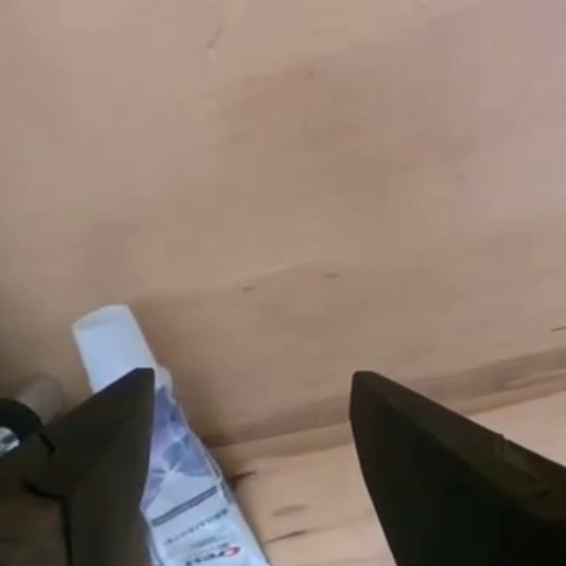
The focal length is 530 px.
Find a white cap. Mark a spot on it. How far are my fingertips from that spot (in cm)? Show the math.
Where the fingertips would meet: pixel (263, 391), depth ≈ 10.9 cm
White cap: pixel (109, 337), depth ≈ 13.1 cm
Forward = object depth - fingertip depth = 13.1 - 10.9 = 2.2 cm
Right of the fingertips ≈ -3.6 cm
Down from the fingertips ≈ -1.0 cm
Total distance = √(forward² + right² + down²) = √(2.2² + (-3.6)² + (-1.0)²) = 4.3 cm
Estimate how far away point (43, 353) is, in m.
0.151
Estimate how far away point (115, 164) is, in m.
0.133
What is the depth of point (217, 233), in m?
0.136
